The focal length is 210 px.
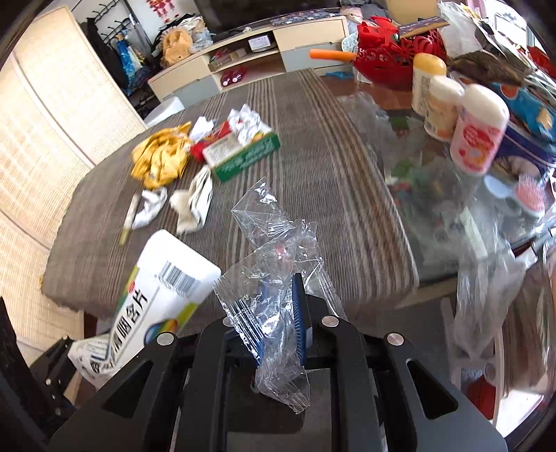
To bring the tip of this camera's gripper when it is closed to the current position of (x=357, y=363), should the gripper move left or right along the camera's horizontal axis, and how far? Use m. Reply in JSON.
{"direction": "right", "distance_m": 0.024}

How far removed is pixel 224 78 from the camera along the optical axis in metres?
1.319

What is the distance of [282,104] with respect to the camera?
0.344 m

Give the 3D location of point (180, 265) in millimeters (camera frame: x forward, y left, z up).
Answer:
(123, 61, -23)

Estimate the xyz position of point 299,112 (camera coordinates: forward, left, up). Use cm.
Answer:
(31.4, -3.6, 19.2)

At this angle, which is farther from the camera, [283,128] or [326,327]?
[283,128]

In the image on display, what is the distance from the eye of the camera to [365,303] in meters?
0.160

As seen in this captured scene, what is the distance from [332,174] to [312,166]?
0.028m

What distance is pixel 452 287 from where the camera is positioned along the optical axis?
0.404m

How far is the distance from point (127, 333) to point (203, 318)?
93mm

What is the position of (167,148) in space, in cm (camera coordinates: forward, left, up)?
(28.7, 17.2, 12.6)

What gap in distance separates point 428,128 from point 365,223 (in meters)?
0.193

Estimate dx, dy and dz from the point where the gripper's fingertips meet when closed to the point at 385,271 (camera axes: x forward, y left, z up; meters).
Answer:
(0.030, -0.089, 0.002)

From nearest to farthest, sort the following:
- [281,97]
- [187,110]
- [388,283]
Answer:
[388,283], [281,97], [187,110]

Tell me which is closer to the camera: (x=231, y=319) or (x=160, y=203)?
(x=231, y=319)

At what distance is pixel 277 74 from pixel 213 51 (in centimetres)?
51.6

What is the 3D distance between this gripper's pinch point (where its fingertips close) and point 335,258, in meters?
0.071

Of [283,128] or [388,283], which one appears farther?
[283,128]

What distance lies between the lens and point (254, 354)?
7.5cm

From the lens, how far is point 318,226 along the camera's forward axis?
20.0 cm

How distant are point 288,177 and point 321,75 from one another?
143.7cm

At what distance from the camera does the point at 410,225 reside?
27.2 cm

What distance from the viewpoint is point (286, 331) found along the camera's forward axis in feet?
0.286

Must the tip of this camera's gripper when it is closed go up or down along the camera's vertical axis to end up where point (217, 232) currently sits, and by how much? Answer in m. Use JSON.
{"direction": "up", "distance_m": 0.033}

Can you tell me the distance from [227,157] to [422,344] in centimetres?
58.7

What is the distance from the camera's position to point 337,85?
113.0 centimetres

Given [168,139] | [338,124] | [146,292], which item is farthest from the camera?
[168,139]
